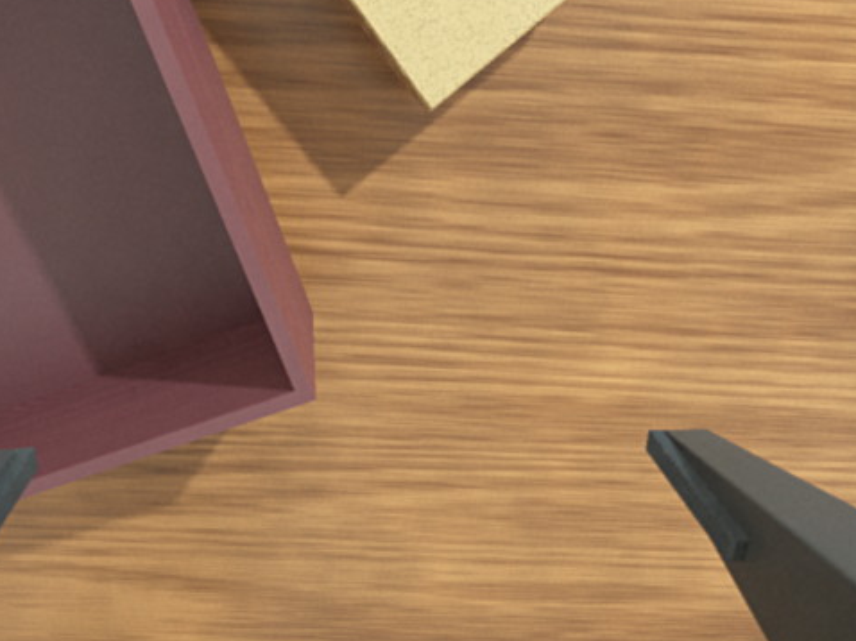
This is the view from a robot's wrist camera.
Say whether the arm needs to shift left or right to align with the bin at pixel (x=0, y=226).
left

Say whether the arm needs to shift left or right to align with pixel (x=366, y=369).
right

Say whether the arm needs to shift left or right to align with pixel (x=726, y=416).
right

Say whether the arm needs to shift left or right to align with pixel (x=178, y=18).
left

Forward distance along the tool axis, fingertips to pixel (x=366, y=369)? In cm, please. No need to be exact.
15 centimeters

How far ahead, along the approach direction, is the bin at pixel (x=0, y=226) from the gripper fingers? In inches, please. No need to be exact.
6 inches

